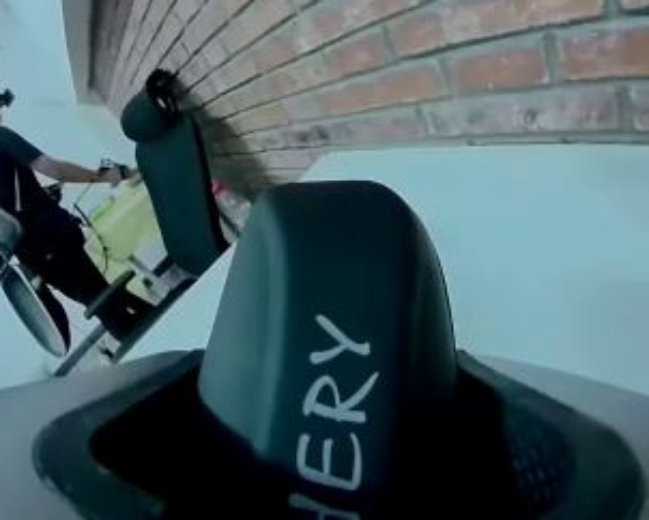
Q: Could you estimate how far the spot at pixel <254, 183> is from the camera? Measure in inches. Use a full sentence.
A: From the lens, the spot at pixel <254, 183> is about 39.9 in away.
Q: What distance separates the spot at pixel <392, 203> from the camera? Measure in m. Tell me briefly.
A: The spot at pixel <392, 203> sits 0.098 m from the camera.
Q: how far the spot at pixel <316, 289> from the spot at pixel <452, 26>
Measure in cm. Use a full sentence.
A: The actual distance between the spot at pixel <316, 289> and the spot at pixel <452, 26> is close to 34.6 cm.
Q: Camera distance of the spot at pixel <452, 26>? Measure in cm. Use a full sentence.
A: From the lens, the spot at pixel <452, 26> is about 27.6 cm away.
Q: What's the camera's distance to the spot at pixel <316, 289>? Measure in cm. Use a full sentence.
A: From where the picture was taken, the spot at pixel <316, 289> is about 8.4 cm away.
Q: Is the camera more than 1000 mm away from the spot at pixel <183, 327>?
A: Nope.
